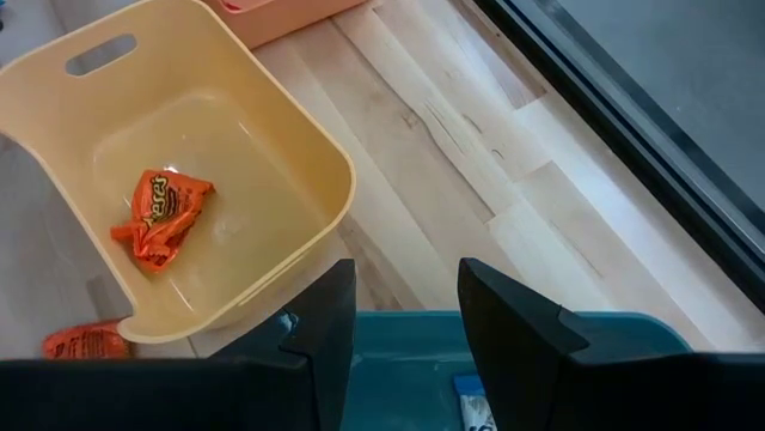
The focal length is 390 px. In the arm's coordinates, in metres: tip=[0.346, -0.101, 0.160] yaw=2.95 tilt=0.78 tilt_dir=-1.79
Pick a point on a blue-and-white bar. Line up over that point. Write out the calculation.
Blue-and-white bar: pixel (473, 405)
Going straight down, the gripper lands at: (395, 328)
Offset right in the image ≈ 0.053 m
Offset up in the image ≈ -0.038 m
Image right, in the arm's axes = (cos(yaw), sin(yaw)) = (cos(2.95), sin(2.95)) = (-0.982, 0.190)
Image up, in the arm's axes = (-sin(yaw), cos(yaw)) = (-0.190, -0.982)
Move = offset right * image right + offset up * image up = 0.053 * (-0.982, 0.190) + (-0.038) * (-0.190, -0.982) = (-0.045, 0.047) m
Target = tip + move = (0.346, -0.101) + (-0.045, 0.047) = (0.301, -0.054) m
Length of the move = sqrt((-0.045)^2 + 0.047^2) = 0.065 m
Lined up already (within 0.02 m)? 0.065 >= 0.02, so no
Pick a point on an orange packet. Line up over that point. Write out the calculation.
Orange packet: pixel (161, 216)
Going straight down, the gripper lands at: (395, 328)
Offset right in the image ≈ -0.153 m
Offset up in the image ≈ 0.076 m
Image right, in the arm's axes = (cos(yaw), sin(yaw)) = (cos(2.95), sin(2.95)) = (-0.982, 0.190)
Image up, in the arm's axes = (-sin(yaw), cos(yaw)) = (-0.190, -0.982)
Move = offset right * image right + offset up * image up = -0.153 * (-0.982, 0.190) + 0.076 * (-0.190, -0.982) = (0.136, -0.104) m
Target = tip + move = (0.346, -0.101) + (0.136, -0.104) = (0.482, -0.205) m
Length of the move = sqrt(0.136^2 + (-0.104)^2) = 0.171 m
Lined up already (within 0.02 m)? 0.171 >= 0.02, so no
